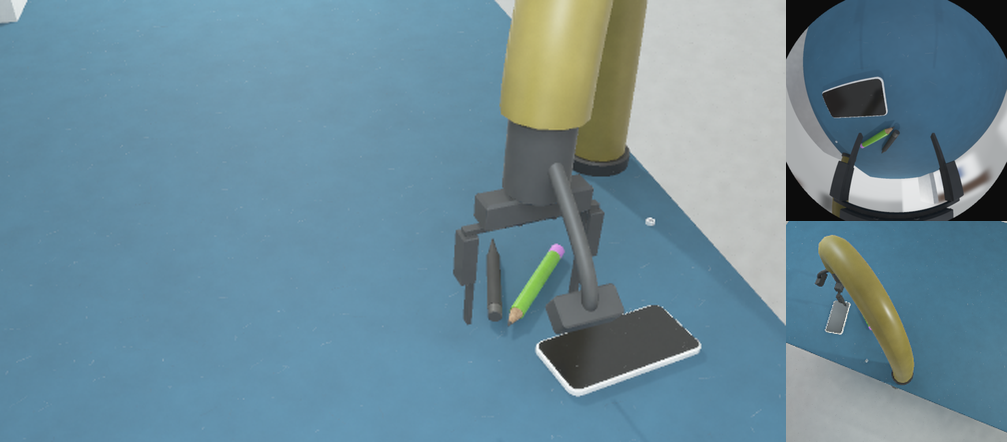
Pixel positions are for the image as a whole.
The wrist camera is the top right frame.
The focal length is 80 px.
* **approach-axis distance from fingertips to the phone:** 1.9in
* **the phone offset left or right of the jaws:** left: 2.9in
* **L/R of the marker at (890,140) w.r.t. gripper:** left
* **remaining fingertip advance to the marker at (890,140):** 1.7in
